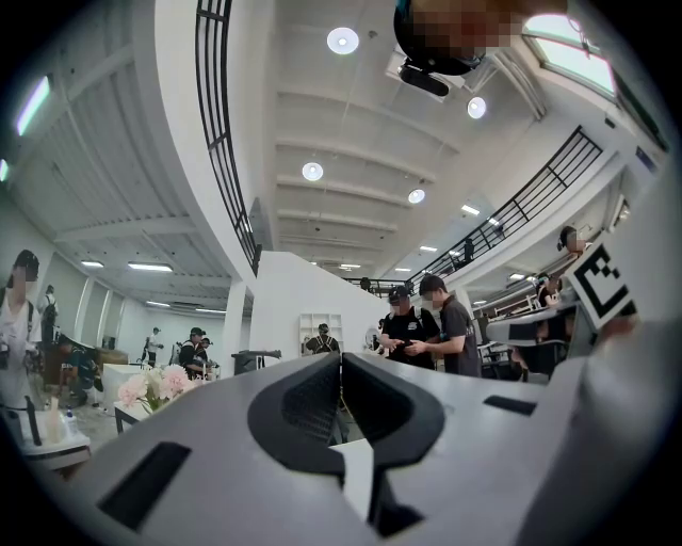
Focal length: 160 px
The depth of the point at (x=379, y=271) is 9.96 m.
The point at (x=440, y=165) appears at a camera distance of 4.64 m.
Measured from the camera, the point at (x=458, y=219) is 6.04 m away.
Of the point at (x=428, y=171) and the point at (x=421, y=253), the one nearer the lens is the point at (x=428, y=171).
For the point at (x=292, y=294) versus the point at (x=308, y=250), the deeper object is the point at (x=308, y=250).
